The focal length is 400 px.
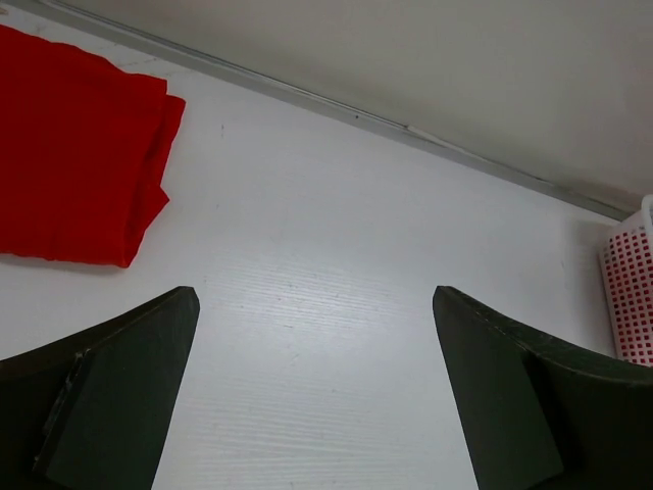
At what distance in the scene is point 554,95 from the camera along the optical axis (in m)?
0.498

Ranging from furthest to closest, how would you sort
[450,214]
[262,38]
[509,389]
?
[450,214] > [262,38] > [509,389]

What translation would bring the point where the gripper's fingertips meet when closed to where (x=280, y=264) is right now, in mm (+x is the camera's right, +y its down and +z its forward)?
(-47, -1, 281)

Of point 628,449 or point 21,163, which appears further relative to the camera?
point 21,163

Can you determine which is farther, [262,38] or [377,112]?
[377,112]

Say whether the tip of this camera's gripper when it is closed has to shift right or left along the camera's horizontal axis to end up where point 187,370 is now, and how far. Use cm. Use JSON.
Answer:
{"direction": "left", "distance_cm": 12.5}

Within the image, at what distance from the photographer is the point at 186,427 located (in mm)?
351

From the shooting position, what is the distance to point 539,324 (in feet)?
1.850

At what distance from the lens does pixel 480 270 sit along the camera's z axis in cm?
54.7

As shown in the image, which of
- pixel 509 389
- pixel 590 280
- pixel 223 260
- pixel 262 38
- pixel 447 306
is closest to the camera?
pixel 509 389

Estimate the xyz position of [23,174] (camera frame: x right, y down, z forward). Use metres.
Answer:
(-0.251, -0.063, 0.325)

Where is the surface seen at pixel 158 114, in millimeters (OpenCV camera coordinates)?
(-171, -136, 396)

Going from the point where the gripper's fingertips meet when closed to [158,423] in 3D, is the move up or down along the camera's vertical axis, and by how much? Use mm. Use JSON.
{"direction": "down", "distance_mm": 34}

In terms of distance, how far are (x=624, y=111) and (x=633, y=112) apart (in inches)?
0.45

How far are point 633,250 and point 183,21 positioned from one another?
686mm

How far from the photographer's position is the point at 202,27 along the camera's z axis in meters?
0.442

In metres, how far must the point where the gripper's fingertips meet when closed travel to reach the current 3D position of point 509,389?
0.077

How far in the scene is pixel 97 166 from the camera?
35.1 centimetres

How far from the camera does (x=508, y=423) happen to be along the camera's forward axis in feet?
0.297

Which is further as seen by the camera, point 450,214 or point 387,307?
point 450,214

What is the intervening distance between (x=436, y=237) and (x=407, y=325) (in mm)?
130

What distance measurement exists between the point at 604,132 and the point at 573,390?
633 mm

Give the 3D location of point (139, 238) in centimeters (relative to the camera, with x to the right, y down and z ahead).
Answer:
(-17.8, -1.2, 37.3)

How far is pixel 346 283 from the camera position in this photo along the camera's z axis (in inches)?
18.00

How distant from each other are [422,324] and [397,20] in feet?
1.114

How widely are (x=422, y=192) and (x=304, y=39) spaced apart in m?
0.243

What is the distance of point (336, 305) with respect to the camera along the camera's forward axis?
44.4cm
